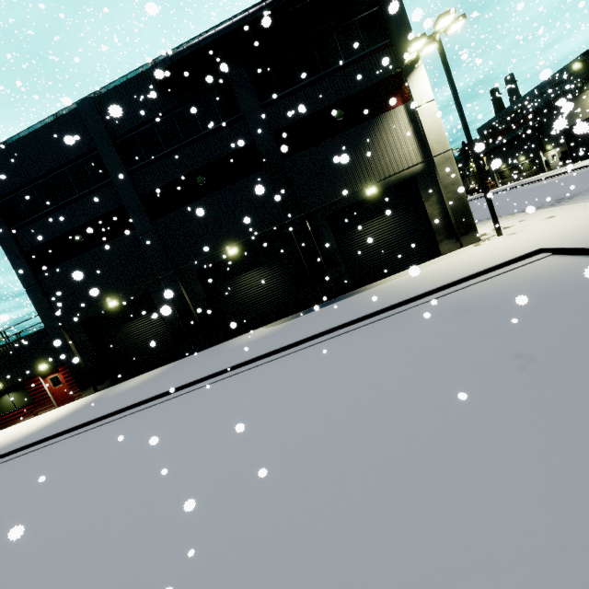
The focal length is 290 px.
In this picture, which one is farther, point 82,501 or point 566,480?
point 82,501

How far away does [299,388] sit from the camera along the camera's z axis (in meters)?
7.96

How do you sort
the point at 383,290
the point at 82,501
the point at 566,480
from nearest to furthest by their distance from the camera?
the point at 566,480 < the point at 82,501 < the point at 383,290

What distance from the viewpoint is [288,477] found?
16.1 feet

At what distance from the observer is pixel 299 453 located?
17.7ft

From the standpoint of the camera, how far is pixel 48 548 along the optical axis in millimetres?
5742

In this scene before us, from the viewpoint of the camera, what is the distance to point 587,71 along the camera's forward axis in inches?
1191

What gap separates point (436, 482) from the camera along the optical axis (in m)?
3.76

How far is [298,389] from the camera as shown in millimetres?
7926

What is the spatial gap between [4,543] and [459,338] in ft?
37.3

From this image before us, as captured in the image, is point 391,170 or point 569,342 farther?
point 391,170

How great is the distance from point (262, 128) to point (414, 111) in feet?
25.3

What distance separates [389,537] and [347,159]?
18.5 feet

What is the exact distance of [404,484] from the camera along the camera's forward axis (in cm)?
392

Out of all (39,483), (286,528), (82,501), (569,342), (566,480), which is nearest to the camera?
(566,480)

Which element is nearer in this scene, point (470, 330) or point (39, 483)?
point (470, 330)

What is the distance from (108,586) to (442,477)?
5.01 metres

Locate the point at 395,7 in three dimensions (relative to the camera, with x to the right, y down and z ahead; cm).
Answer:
(142, -405, 416)

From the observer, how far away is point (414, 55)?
46.6 ft

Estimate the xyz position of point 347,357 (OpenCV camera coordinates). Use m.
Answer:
(1.56, 1.85, 8.66)

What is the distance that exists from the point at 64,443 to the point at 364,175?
18.2 metres

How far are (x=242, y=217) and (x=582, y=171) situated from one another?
33397 millimetres

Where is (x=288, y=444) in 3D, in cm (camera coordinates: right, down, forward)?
(-12, 295, 578)
